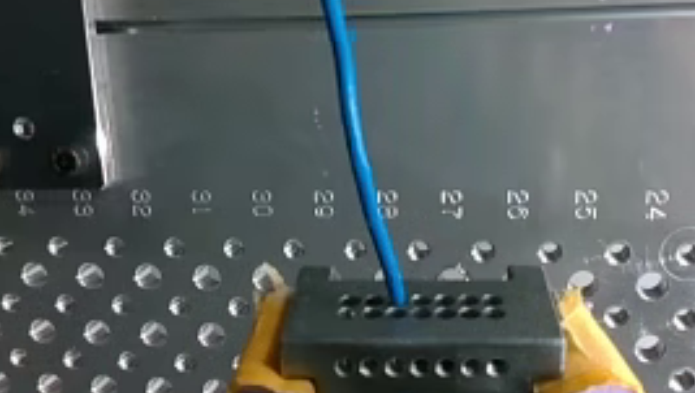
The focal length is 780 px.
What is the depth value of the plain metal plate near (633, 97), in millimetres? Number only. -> 219
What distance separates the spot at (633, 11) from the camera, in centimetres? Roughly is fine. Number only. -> 21
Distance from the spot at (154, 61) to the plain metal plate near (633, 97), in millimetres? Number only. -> 144
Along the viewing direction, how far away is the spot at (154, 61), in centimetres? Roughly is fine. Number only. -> 25
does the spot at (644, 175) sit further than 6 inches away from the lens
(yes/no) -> yes
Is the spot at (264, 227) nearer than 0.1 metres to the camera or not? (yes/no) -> no
